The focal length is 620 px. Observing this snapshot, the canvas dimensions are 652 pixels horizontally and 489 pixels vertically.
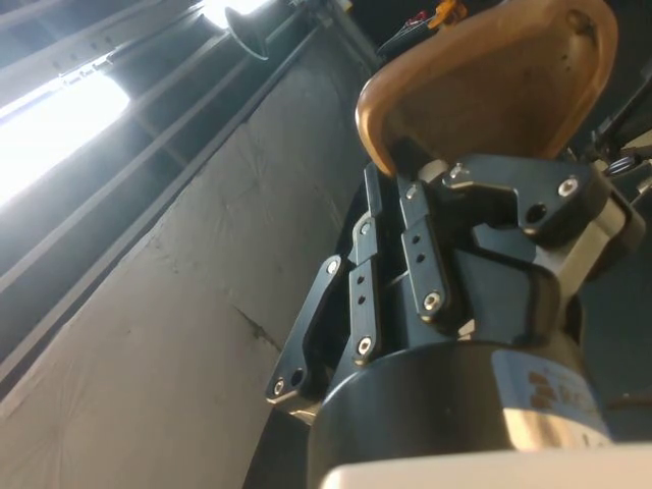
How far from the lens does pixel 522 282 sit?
5.26 inches

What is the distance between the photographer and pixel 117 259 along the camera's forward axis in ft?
6.54

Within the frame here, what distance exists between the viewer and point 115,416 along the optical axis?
1.73 meters

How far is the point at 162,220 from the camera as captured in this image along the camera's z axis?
2.17 metres

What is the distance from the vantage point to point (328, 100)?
352.5cm

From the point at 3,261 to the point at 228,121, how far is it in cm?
127.4

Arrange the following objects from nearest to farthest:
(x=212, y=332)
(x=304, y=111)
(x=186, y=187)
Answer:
(x=212, y=332)
(x=186, y=187)
(x=304, y=111)

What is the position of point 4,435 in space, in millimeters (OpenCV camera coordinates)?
(-776, 431, 1496)

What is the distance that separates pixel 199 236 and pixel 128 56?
0.74 meters

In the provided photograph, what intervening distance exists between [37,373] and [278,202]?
4.447 feet

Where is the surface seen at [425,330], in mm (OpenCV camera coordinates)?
(22, 17, 143)

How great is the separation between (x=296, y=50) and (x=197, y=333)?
78.69 inches

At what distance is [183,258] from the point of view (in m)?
2.17

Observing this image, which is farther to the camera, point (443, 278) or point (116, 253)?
point (116, 253)

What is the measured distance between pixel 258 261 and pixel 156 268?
1.642ft

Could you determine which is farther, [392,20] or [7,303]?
[392,20]

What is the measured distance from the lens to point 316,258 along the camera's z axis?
9.122 feet

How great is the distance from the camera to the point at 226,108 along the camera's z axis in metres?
2.79

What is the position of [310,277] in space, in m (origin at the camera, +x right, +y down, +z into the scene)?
(-0.080, 0.095, 2.682)

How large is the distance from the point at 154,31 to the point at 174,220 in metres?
0.82

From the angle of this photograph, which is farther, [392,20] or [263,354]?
[392,20]

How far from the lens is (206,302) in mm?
2163

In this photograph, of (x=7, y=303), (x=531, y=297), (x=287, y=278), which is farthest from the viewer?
(x=287, y=278)
